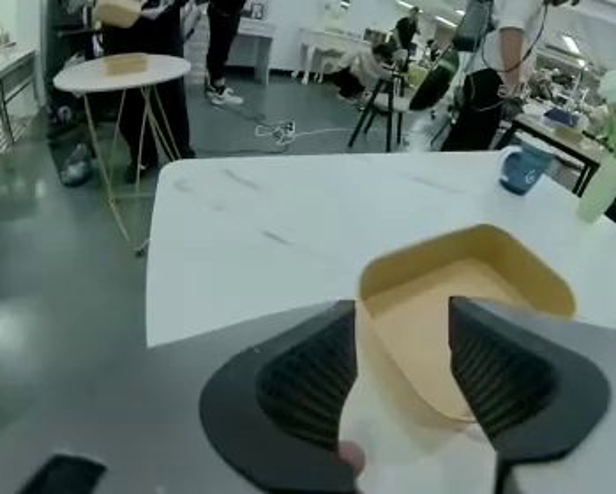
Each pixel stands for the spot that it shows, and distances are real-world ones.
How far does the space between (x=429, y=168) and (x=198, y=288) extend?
1.142ft

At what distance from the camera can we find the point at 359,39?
118.11 inches

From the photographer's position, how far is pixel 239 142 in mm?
1882

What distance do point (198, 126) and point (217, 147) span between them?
14.79 inches

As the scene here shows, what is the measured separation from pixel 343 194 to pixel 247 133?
1.959 metres

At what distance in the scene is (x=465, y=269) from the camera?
218mm

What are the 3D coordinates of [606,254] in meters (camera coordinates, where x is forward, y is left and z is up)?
(0.241, -0.430, -0.047)

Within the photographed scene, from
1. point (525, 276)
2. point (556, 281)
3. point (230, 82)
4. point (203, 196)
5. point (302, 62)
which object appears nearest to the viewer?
point (556, 281)

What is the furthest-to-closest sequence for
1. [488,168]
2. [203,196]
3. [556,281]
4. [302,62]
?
[302,62]
[488,168]
[203,196]
[556,281]

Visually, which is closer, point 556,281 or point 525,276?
point 556,281

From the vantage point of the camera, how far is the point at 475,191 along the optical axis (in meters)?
0.337

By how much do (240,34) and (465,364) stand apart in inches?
142.97

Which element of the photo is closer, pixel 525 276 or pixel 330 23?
pixel 525 276

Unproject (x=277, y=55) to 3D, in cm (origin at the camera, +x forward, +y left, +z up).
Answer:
(306.8, 57.0, 246.9)

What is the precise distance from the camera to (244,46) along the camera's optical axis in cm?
284.1

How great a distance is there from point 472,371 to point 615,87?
434mm

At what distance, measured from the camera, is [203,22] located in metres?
2.105

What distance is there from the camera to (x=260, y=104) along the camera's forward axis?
2457 mm

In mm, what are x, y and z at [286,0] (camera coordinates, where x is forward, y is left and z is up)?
(2563, 532, 3001)

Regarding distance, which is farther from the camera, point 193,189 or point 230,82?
point 230,82

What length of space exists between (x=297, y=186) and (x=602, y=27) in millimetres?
5040

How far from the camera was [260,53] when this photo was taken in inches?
114.68

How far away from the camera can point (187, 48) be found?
7.520ft
